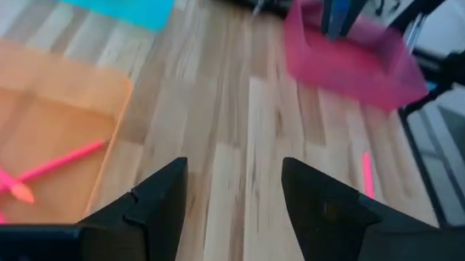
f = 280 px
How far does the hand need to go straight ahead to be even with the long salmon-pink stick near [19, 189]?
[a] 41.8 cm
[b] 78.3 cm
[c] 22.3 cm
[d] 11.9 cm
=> d
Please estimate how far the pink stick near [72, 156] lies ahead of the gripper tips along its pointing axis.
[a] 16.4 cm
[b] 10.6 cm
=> a
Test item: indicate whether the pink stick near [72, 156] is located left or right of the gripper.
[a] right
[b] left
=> b
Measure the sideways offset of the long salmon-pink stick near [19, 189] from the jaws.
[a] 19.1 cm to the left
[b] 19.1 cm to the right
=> a
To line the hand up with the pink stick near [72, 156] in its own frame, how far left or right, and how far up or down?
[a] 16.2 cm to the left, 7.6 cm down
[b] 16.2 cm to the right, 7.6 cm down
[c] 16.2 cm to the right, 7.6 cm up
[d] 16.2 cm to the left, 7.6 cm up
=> a
